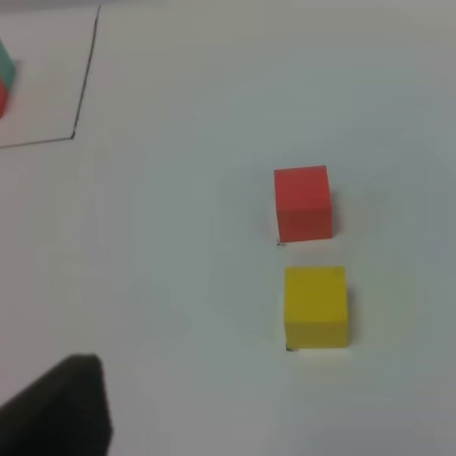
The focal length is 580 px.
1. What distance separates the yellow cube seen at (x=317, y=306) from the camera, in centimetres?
35.8cm
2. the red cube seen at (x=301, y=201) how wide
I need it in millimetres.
39mm
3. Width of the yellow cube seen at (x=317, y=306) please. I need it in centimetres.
3.9cm
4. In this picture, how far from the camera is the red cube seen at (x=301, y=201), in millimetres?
407mm
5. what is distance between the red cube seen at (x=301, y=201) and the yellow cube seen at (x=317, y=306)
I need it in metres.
0.084m
